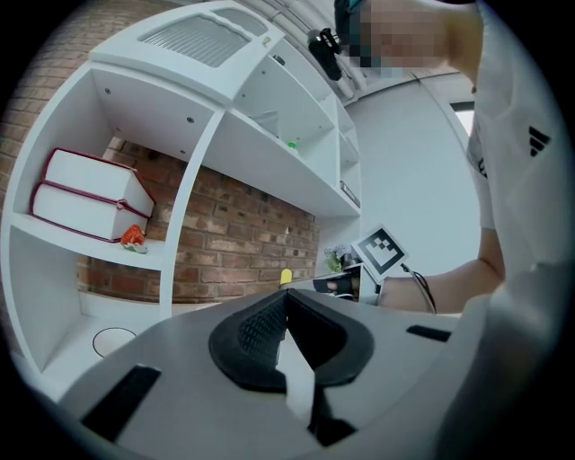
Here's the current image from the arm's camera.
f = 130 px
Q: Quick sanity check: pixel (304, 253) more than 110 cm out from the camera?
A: Nope
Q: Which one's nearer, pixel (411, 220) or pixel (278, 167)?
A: Pixel (278, 167)
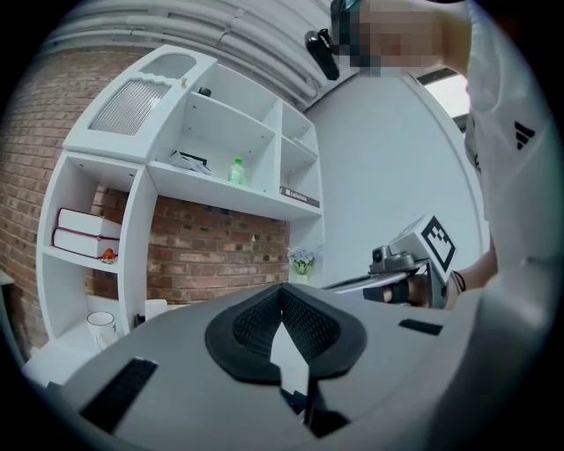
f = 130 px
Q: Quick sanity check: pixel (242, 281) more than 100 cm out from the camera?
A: Nope
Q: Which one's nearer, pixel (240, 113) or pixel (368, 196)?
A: Pixel (240, 113)
